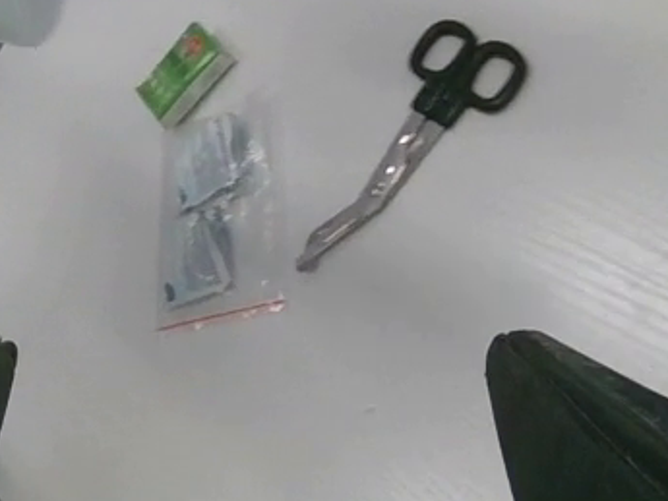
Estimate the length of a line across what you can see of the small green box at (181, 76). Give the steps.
Physical size ≈ 5.8 cm
Endpoints: (151, 111), (216, 39)
Apparent size = √((216 - 151)² + (111 - 39)²) = 97 px
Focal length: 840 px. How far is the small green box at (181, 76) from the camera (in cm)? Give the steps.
Depth = focal length × physical size / apparent size = 840 × 5.8 / 97 = 50.2 cm
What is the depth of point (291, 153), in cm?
45.0
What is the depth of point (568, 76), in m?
0.366
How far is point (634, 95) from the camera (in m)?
0.346
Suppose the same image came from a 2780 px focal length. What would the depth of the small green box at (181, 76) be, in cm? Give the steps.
Depth = focal length × physical size / apparent size = 2780 × 5.8 / 97 = 166.2 cm
